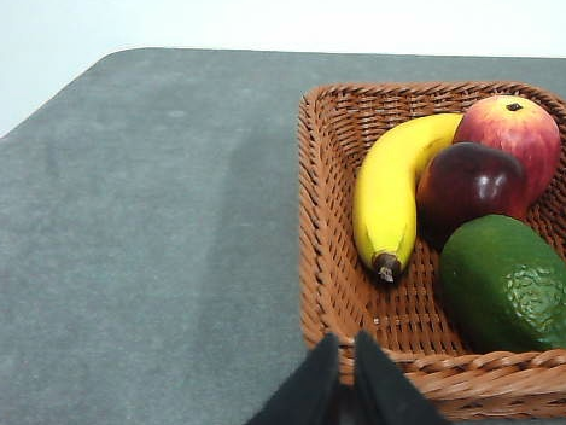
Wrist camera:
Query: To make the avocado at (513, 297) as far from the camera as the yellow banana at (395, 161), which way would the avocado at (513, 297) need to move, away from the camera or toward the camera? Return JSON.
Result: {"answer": "away from the camera"}
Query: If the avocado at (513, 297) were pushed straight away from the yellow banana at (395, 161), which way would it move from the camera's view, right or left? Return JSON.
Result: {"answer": "right"}
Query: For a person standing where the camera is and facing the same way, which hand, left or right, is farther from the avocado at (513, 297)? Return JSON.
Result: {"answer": "left"}
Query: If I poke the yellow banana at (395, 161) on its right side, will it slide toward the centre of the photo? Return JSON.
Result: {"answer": "yes"}
